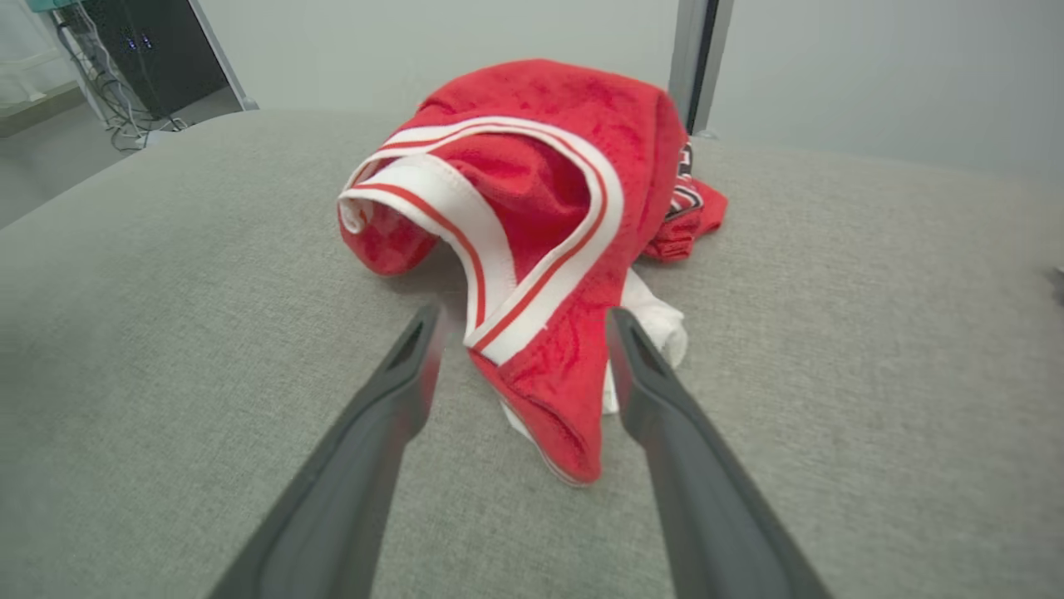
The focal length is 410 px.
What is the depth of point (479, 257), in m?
0.16
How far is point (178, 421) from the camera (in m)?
0.19
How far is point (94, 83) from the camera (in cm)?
160.2
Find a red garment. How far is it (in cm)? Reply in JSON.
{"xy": [526, 169], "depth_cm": 15.1}
